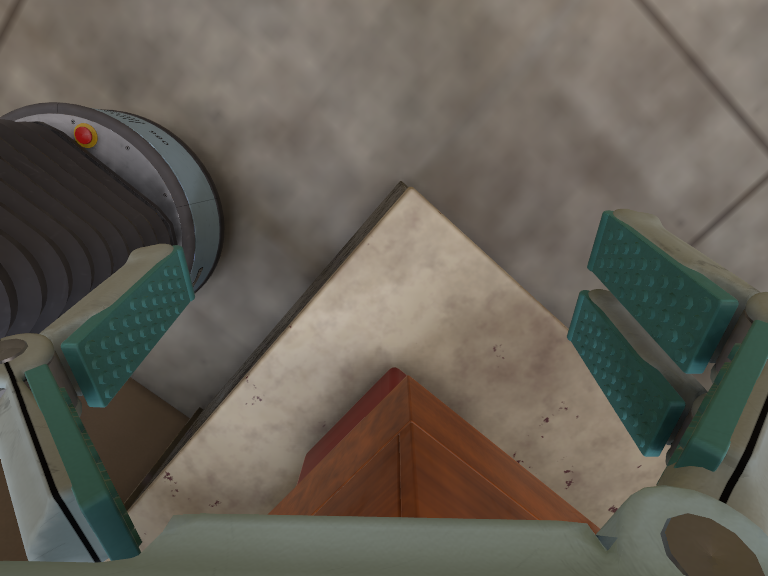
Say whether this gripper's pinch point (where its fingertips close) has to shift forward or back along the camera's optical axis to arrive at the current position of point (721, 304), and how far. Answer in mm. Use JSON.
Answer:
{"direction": "back", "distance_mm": 52}

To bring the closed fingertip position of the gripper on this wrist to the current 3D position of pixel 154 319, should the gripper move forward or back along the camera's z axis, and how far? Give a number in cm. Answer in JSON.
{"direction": "back", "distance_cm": 1.8}

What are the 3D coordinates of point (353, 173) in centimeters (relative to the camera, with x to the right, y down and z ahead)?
(-7.9, -29.7, 109.9)

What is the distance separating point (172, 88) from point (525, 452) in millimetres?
1120

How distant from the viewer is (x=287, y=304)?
47.61 inches

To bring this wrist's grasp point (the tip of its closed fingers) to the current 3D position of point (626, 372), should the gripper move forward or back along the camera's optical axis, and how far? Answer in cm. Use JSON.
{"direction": "back", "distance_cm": 2.5}

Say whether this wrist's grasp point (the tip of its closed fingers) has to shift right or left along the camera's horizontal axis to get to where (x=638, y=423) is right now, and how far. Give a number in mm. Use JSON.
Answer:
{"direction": "right", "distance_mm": 61}

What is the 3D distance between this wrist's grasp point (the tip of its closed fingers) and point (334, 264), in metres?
0.806

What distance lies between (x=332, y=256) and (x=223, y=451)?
724 millimetres

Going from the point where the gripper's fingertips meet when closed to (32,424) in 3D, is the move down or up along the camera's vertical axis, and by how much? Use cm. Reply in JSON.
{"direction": "down", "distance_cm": 2.6}

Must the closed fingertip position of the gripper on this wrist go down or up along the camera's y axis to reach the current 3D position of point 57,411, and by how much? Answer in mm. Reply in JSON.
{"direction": "down", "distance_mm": 25}

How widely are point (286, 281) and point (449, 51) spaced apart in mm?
718

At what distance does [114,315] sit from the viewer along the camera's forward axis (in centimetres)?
9.6

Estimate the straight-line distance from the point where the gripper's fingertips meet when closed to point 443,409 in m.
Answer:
0.267

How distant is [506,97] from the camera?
103.9 cm

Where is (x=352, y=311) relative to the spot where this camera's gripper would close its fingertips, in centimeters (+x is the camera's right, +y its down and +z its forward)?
(-3.4, 2.9, 31.3)

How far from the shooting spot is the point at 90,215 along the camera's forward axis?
714 millimetres

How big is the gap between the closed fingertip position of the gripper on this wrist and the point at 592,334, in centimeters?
6.3

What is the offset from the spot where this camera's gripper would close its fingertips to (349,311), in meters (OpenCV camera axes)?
(-0.037, 0.029, 0.313)

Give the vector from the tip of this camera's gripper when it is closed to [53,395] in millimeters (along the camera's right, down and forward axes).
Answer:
(-58, 23, -57)
